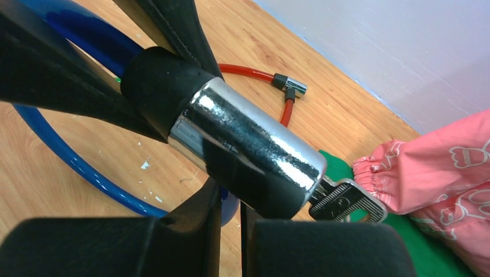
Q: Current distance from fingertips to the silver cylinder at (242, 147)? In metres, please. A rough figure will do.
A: roughly 0.08 m
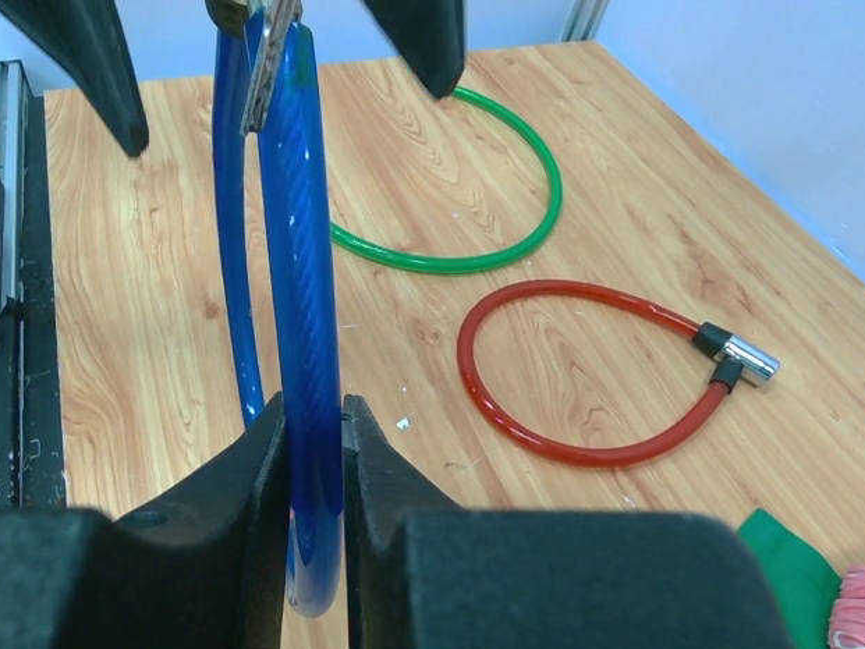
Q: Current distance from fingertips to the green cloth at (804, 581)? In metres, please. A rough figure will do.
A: roughly 0.39 m
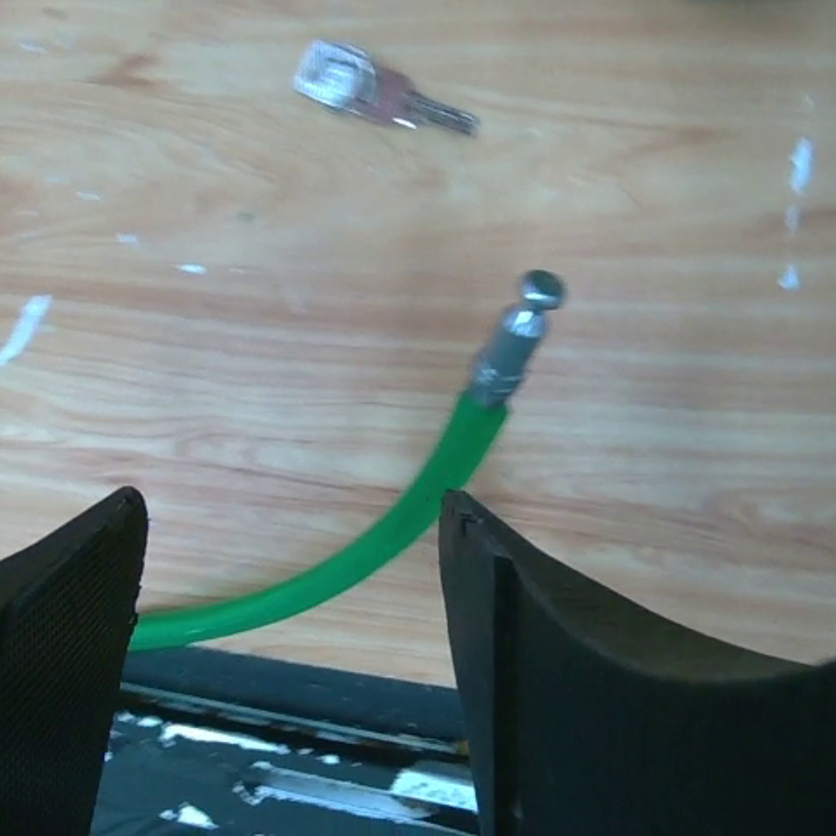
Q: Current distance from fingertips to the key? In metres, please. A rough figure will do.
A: roughly 0.15 m
